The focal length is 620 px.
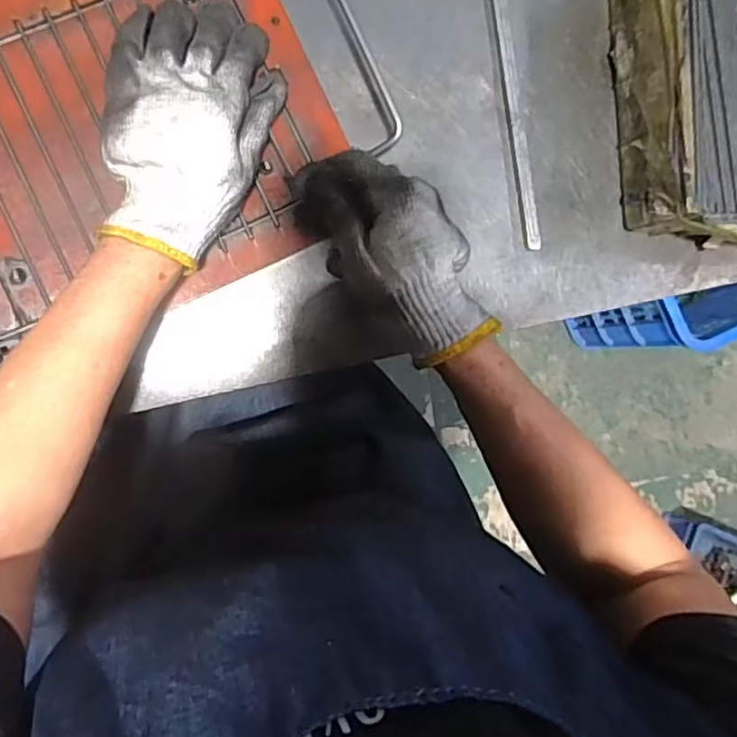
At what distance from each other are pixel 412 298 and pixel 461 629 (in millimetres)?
170

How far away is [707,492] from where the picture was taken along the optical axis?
51.37 inches

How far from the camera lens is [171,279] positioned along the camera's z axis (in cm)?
35.1

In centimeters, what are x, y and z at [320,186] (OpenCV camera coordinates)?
(-3.1, -11.3, 36.5)

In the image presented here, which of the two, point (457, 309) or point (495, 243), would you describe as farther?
point (495, 243)

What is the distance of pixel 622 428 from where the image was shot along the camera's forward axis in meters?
1.276

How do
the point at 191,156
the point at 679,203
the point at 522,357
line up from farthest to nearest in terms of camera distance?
the point at 522,357 → the point at 679,203 → the point at 191,156

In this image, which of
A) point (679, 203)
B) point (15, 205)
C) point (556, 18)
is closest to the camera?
point (15, 205)

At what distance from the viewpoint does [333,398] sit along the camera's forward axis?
1.788 ft

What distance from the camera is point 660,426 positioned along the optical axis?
1.282 m

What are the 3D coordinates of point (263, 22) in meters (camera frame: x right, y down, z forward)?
(-0.075, -0.246, 0.405)

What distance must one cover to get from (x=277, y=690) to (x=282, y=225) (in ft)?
0.929

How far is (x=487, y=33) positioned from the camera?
45.2 centimetres

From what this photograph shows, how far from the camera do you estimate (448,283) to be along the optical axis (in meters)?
0.367

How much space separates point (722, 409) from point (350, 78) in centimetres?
115.9

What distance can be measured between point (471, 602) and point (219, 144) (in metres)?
0.274

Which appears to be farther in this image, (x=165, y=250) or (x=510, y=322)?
(x=510, y=322)

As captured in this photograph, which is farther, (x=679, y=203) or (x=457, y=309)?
(x=679, y=203)

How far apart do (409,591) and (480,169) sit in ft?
1.014

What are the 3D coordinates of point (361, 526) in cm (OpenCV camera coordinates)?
(-0.7, 8.0, 33.7)

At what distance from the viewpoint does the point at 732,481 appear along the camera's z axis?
1.308 metres

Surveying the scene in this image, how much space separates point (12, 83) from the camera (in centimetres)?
37.0

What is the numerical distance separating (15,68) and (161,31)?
105 millimetres
